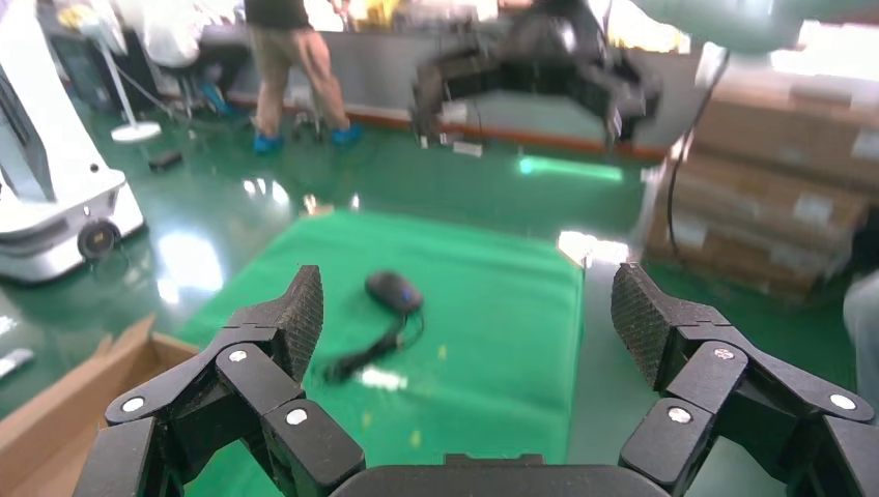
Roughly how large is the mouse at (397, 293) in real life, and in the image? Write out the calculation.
Real span ≈ 9.6 cm
Endpoints: (370, 276), (419, 308)
Span in the image = sqrt((419 - 370)^2 + (308 - 276)^2) = 59 px
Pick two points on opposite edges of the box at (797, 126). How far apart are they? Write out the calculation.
Real span ≈ 26.2 cm
Endpoints: (785, 169), (806, 95)
Span in the image = sqrt((806 - 785)^2 + (169 - 95)^2) = 77 px
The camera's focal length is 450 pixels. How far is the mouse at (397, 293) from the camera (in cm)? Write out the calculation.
Depth = focal length * real span / span in the image = 450 * 9.6 / 59 = 73.2 cm
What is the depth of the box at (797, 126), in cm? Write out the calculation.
Depth = focal length * real span / span in the image = 450 * 26.2 / 77 = 153.1 cm
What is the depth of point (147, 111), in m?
3.845
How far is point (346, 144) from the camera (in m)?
3.279
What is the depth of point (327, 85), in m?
3.010
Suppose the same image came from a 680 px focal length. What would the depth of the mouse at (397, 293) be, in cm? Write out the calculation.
Depth = focal length * real span / span in the image = 680 * 9.6 / 59 = 110.6 cm
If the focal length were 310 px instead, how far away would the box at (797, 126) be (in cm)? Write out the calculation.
Depth = focal length * real span / span in the image = 310 * 26.2 / 77 = 105.5 cm
